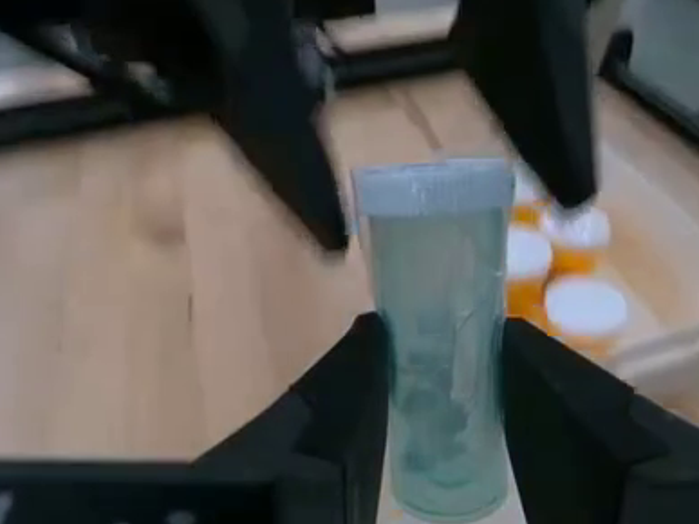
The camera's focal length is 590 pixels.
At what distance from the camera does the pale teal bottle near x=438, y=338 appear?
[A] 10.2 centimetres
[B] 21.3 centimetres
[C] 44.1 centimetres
A

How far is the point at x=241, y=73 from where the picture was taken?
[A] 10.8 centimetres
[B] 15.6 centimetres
A

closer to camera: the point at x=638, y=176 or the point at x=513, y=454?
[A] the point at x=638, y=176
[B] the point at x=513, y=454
B

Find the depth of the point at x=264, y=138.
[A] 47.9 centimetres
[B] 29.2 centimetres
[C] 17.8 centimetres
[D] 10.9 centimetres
D

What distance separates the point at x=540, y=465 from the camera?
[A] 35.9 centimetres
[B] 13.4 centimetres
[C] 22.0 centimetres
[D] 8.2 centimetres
D

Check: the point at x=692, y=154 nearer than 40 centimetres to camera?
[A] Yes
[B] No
B

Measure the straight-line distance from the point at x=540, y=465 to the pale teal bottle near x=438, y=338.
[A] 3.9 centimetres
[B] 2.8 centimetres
B

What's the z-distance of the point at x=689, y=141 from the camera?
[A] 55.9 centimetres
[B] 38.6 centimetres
A

